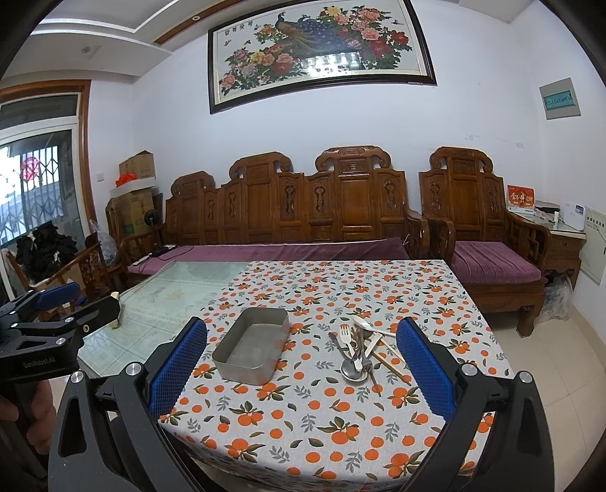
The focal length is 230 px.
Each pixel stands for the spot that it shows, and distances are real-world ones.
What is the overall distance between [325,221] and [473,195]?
43.16 inches

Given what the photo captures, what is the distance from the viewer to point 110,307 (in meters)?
0.125

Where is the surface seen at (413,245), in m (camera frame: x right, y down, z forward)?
(0.588, -0.051, 1.131)

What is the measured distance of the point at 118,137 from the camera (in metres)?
1.745

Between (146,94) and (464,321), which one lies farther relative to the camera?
(146,94)

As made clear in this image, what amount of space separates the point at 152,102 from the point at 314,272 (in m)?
2.551

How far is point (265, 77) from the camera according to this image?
1.425 meters

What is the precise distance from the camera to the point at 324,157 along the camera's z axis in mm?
1526

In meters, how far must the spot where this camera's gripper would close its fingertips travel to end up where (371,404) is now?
0.329

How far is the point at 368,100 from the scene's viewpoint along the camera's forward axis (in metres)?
1.328

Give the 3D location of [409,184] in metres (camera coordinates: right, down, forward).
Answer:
(0.748, -0.492, 1.443)

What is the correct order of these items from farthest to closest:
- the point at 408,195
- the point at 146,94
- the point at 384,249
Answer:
the point at 146,94
the point at 408,195
the point at 384,249

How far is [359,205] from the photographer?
4.973 ft

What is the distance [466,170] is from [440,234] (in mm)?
712

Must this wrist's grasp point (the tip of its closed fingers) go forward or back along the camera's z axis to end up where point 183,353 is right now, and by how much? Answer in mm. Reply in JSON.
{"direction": "back", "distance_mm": 43}

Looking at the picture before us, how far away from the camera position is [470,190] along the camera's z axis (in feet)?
4.139

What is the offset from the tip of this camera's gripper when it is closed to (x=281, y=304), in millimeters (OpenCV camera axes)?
(-63, 112, 564)

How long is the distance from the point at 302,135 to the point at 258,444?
5.670 ft

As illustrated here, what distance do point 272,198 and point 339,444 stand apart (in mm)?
1610

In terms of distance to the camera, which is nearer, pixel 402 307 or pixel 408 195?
pixel 402 307

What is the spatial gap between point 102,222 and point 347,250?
2298mm

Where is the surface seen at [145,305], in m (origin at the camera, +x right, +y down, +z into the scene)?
(-0.607, 0.195, 0.744)

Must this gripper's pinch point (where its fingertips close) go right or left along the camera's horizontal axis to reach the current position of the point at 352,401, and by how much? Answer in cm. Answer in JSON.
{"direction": "right", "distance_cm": 8.9}

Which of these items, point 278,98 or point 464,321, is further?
point 278,98

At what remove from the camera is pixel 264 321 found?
23.58 inches

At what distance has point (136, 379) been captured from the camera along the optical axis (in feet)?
0.198

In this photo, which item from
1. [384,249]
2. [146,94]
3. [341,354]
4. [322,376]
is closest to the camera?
[322,376]
